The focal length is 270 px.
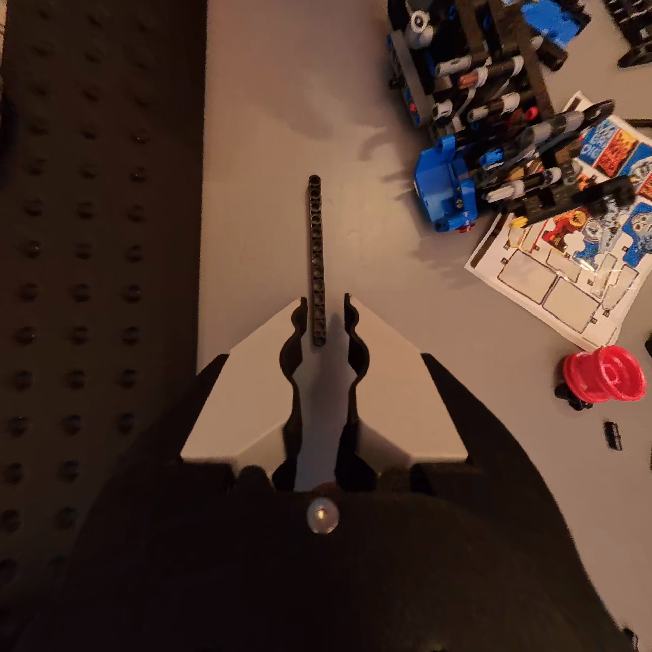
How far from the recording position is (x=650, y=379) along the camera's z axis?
177 millimetres

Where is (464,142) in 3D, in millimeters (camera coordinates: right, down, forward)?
(74, -99, 147)

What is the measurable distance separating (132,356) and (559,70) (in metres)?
0.33

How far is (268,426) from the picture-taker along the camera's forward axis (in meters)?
0.07

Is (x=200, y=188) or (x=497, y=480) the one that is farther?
(x=200, y=188)

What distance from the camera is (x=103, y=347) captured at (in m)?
0.14

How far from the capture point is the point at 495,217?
179 millimetres

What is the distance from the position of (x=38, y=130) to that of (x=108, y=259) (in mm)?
77

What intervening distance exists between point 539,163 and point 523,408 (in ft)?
0.51

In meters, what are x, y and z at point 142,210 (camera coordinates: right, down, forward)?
(-0.096, -0.061, 0.144)

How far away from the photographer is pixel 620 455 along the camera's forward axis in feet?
0.56

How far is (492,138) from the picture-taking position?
0.15 m

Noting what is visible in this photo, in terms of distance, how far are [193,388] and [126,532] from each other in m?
0.04

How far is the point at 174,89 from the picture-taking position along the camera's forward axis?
6.09 inches

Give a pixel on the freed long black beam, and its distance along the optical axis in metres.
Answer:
(316,257), 0.165 metres

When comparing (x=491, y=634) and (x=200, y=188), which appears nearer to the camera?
(x=491, y=634)

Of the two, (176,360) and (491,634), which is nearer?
(491,634)

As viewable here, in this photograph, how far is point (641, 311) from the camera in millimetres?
181
